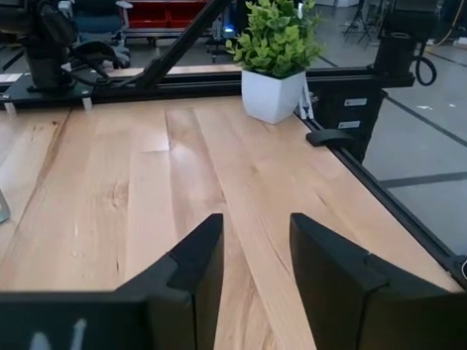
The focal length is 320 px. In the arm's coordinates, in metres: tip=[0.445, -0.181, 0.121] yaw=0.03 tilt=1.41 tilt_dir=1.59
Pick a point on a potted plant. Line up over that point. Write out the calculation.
Potted plant: pixel (275, 49)
Going straight down, the gripper lands: below the picture
Gap right in the picture ≈ 0.045 m
Gap up in the picture ≈ 0.327 m
Picture right, in the arm's axes = (cos(yaw), sin(yaw)) = (cos(0.03), sin(0.03)) = (1.000, 0.030)
Picture up, in the arm's axes = (-sin(yaw), cos(yaw)) = (-0.030, 1.000)
Move = gap right · picture right + gap up · picture up = 0.045 · (1.000, 0.030) + 0.327 · (-0.030, 1.000) = (0.035, 0.328) m
New position = tip + move = (0.445, -0.181) + (0.035, 0.328) = (0.480, 0.147) m
Length of the move = √(0.035² + 0.328²) = 0.330 m
Lined up already (within 0.02 m)? 0.330 ≥ 0.02, so no
